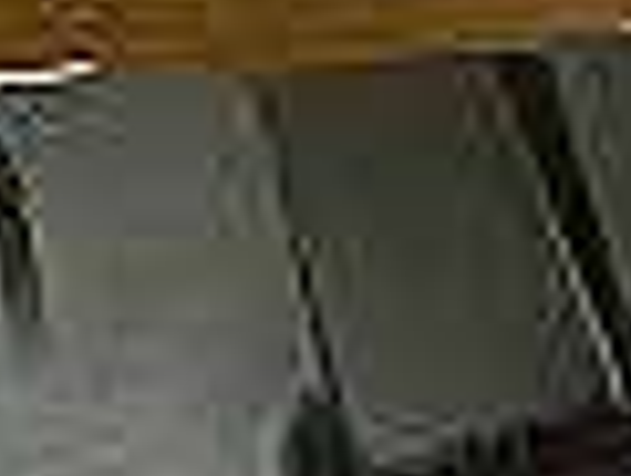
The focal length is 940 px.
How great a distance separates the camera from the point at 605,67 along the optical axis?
22.77 inches

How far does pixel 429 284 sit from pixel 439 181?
6.8cm

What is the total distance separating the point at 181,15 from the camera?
0.653 metres

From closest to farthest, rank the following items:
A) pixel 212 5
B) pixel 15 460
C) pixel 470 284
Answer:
pixel 15 460 → pixel 470 284 → pixel 212 5

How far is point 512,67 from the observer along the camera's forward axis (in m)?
0.599

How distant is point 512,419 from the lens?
1.688 feet

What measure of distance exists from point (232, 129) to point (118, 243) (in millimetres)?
85

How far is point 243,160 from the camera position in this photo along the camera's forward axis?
0.492 m

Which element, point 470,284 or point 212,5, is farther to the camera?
point 212,5

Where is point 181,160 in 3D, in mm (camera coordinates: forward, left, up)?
(483, 66, 39)

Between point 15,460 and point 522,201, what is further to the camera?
point 522,201

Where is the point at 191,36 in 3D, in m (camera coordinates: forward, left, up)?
(0.634, 0.081, 0.134)

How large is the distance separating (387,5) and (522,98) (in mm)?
137

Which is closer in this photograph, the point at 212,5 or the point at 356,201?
the point at 356,201

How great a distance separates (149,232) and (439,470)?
7.56 inches

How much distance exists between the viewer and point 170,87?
1.626ft

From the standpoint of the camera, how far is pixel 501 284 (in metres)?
0.546

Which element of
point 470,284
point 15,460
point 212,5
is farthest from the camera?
point 212,5

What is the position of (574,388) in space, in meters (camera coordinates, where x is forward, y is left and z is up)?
(0.533, -0.150, -0.087)

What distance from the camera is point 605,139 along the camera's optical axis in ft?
1.841

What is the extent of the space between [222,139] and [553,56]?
0.220m

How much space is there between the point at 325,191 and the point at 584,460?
207mm

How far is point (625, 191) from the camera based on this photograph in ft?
1.816
